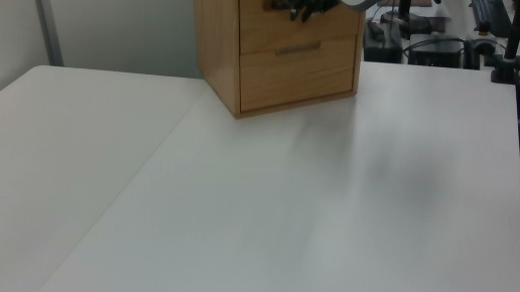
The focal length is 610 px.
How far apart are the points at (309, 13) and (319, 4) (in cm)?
4.3
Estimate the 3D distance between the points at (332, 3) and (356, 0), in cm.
26.5
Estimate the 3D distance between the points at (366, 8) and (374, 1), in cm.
2.5
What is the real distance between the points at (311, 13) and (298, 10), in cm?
3.4
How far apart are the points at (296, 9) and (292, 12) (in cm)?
2.0
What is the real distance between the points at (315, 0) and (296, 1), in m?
0.043
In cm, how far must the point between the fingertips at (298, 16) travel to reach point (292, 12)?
3.3
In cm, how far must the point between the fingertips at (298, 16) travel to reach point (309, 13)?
3.5
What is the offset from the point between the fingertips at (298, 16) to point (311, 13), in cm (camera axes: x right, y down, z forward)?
2.5, 0.2, -2.8
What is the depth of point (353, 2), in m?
1.126
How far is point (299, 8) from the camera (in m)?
1.382
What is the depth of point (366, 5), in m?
1.124
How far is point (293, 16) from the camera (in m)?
1.414
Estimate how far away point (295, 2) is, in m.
1.373
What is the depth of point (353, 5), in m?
1.133
